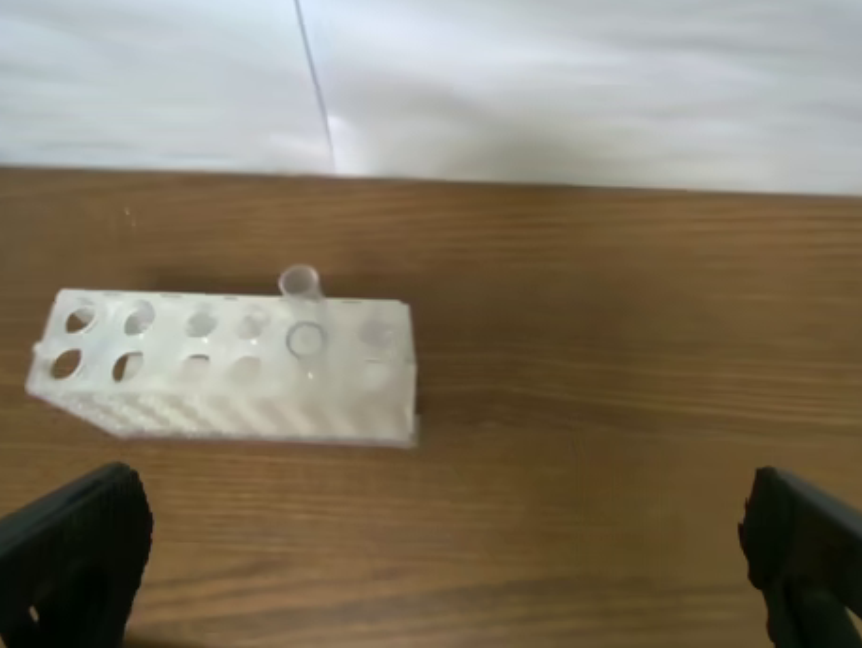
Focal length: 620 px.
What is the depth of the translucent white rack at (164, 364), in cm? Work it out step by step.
Real size ≈ 18.1 cm
Opposite edges: (36, 345), (412, 358)
Apparent size = √((412 − 36)² + (358 − 345)²) = 376 px
Distance from the camera = focal length × real size ÷ apparent size = 620 × 18.1 ÷ 376 = 29.8 cm
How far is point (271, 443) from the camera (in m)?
0.364
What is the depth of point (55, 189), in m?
0.443
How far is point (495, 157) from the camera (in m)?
0.429
